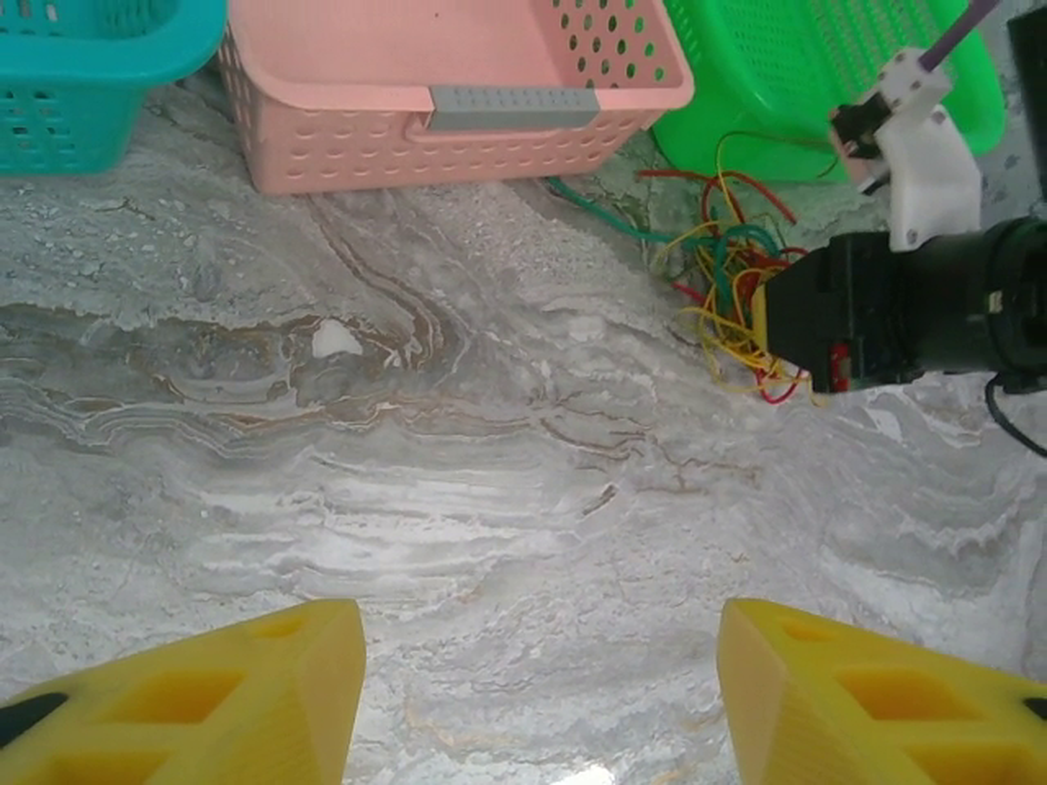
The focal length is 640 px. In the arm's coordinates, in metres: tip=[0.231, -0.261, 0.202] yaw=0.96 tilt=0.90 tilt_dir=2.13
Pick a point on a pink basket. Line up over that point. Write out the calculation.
Pink basket: pixel (362, 94)
Where the gripper would land: (327, 633)
Error right in the image ≈ -0.023 m (as if seen from straight overhead; perspective puts the point's pixel right of the landing spot)
Error up in the image ≈ 0.181 m
Image right, in the arm's axes = (cos(yaw), sin(yaw)) = (cos(0.96), sin(0.96)) = (0.574, 0.819)
Image up, in the arm's axes = (-sin(yaw), cos(yaw)) = (-0.819, 0.574)
Move = error right × image right + error up × image up = -0.023 × (0.574, 0.819) + 0.181 × (-0.819, 0.574) = (-0.161, 0.085) m
Goal = tip + move = (0.231, -0.261) + (-0.161, 0.085) = (0.070, -0.176) m
Length of the move = √((-0.161)² + 0.085²) = 0.182 m
Already lined up (within 0.02 m)? 0.182 ≥ 0.02, so no
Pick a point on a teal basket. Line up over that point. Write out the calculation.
Teal basket: pixel (82, 61)
Where the gripper would land: (327, 633)
Error right in the image ≈ -0.096 m
Error up in the image ≈ 0.141 m
Image right, in the arm's axes = (cos(yaw), sin(yaw)) = (cos(0.96), sin(0.96)) = (0.574, 0.819)
Image up, in the arm's axes = (-sin(yaw), cos(yaw)) = (-0.819, 0.574)
Move = error right × image right + error up × image up = -0.096 × (0.574, 0.819) + 0.141 × (-0.819, 0.574) = (-0.171, 0.002) m
Goal = tip + move = (0.231, -0.261) + (-0.171, 0.002) = (0.060, -0.259) m
Length of the move = √((-0.171)² + 0.002²) = 0.171 m
Already lined up (within 0.02 m)? 0.171 ≥ 0.02, so no
